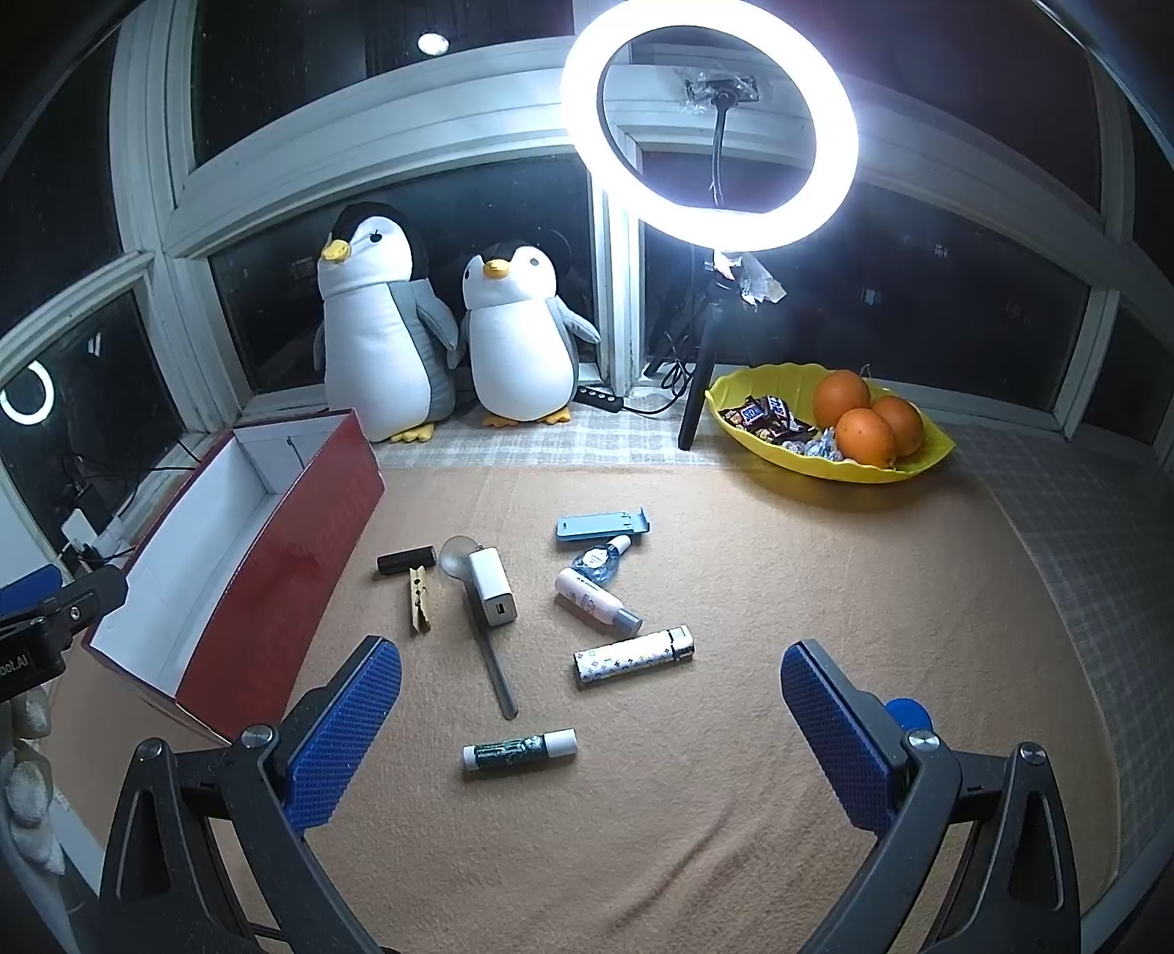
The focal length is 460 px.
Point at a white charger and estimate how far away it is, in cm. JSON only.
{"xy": [491, 584], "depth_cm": 31.5}
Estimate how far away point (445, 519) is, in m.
0.42
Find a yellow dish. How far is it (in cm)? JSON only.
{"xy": [792, 382], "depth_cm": 51.6}
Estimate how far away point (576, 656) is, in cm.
29.6
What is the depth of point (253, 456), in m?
0.42
